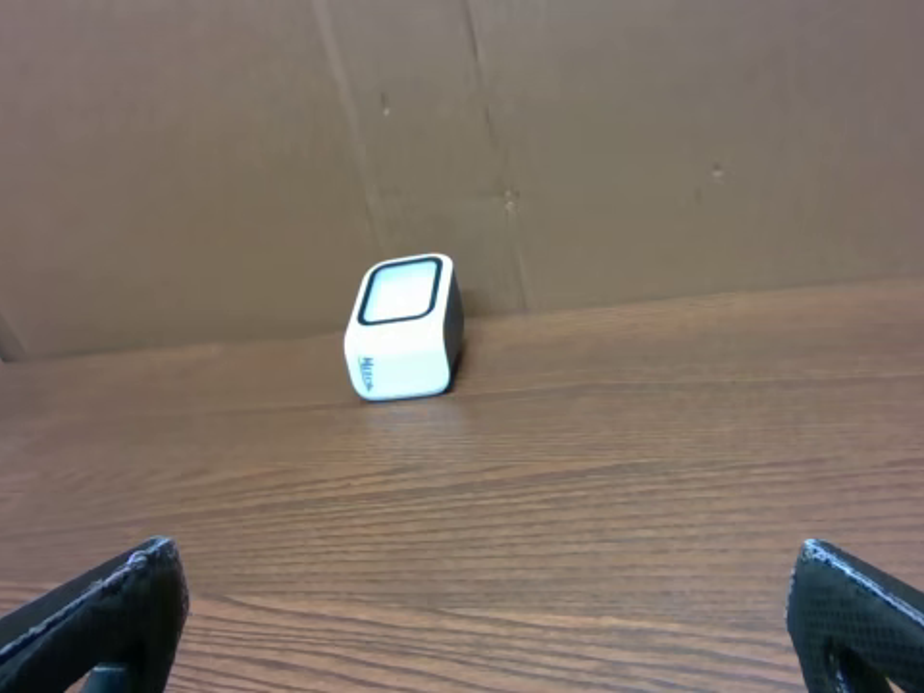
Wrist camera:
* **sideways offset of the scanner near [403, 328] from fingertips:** left: 7.0 cm
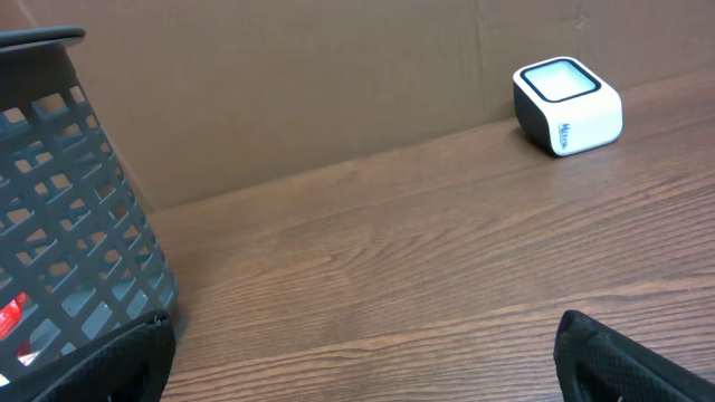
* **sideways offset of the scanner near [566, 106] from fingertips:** right: 25.0 cm
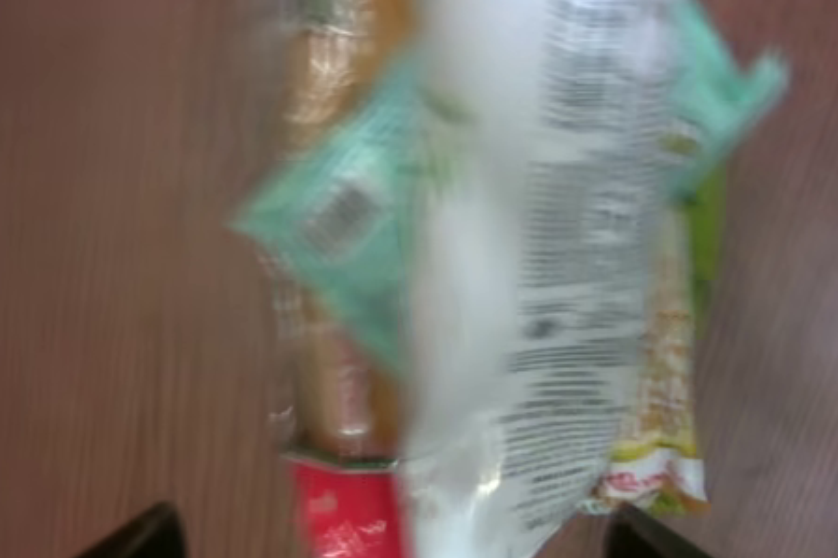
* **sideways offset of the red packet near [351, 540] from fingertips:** left: 1.3 cm
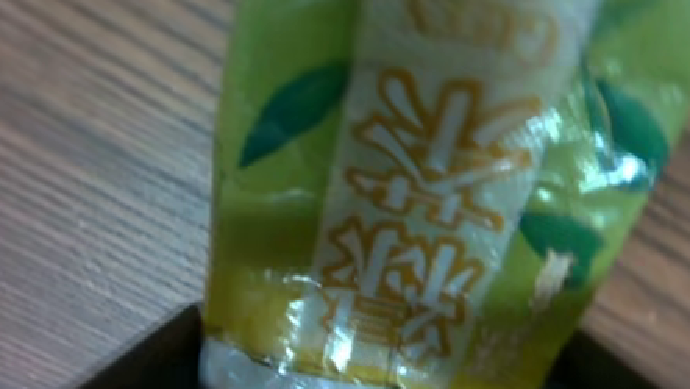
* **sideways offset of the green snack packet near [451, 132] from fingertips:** right: 1.1 cm
